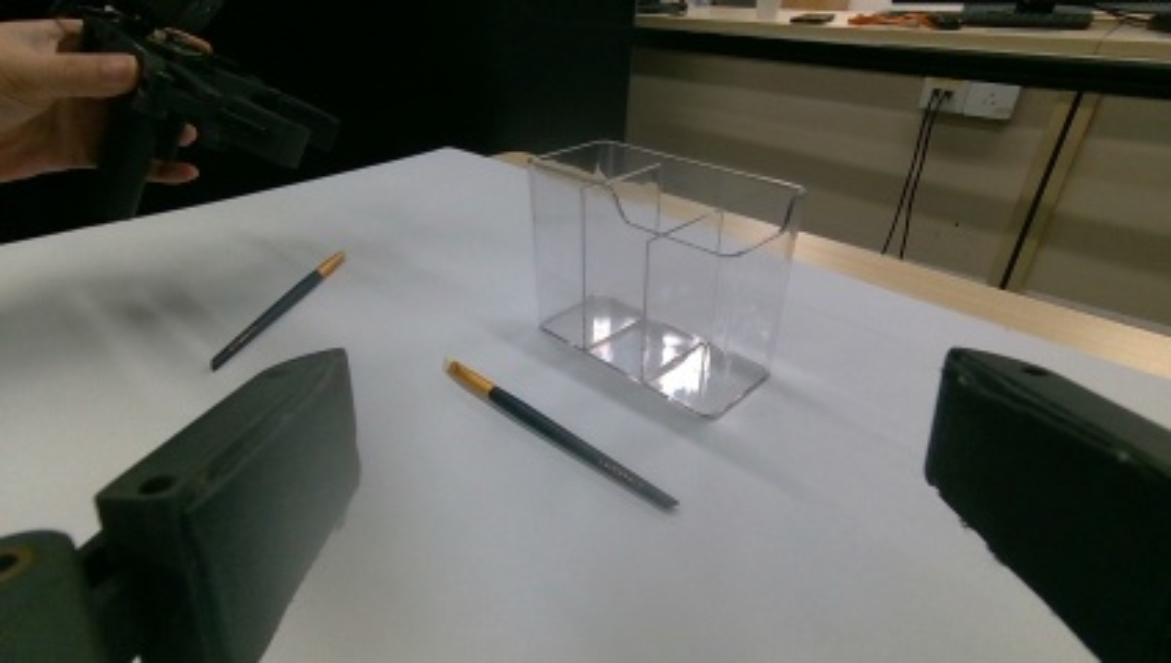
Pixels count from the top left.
Q: What's the organizer located at (680, 310)'s width?
A: approx. 130 mm
Q: Give me the range from the camera to the organizer located at (680, 310).
A: approx. 268 mm
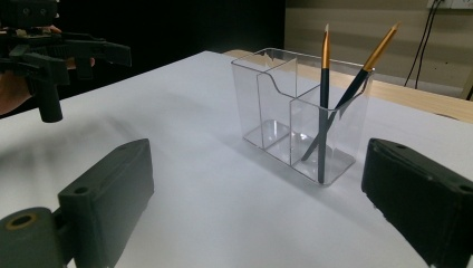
Q: What's the organiser located at (261, 87)'s width?
A: approx. 131 mm
Q: Give me the range from the camera to the organiser located at (261, 87).
A: approx. 234 mm
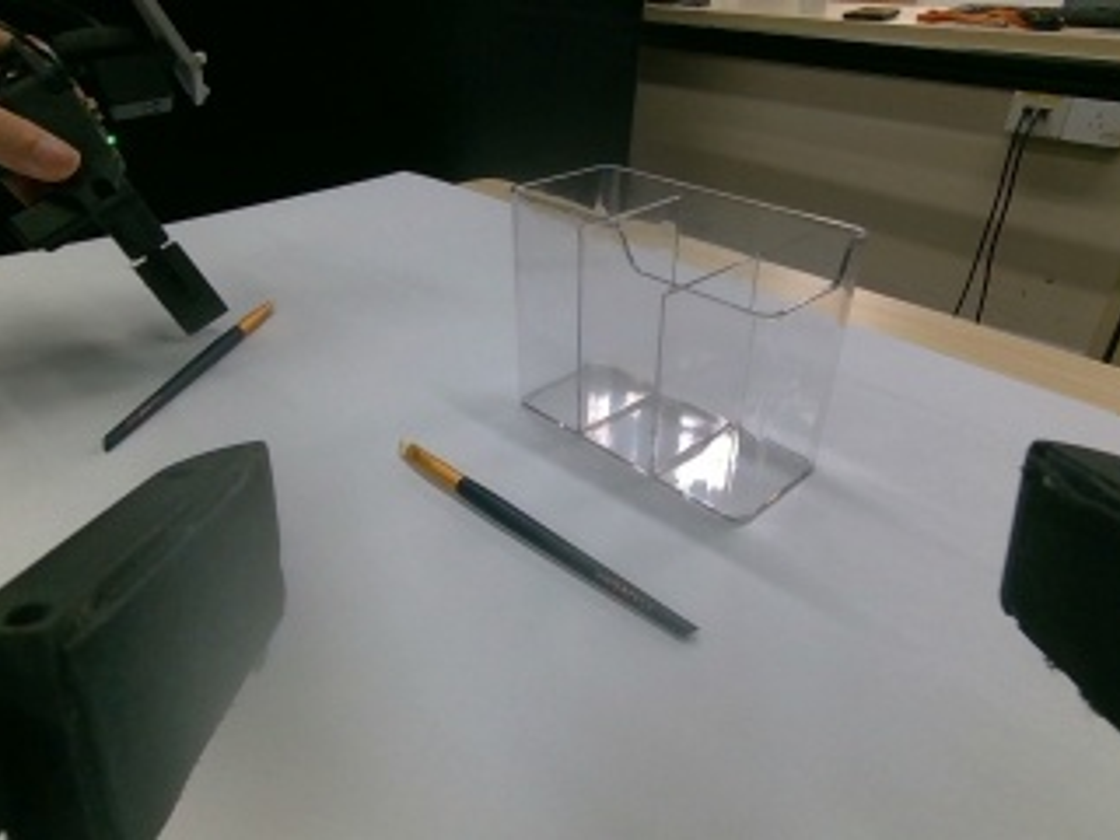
Q: Give me the range from the camera to the pencil located at (439, 470).
A: approx. 302 mm
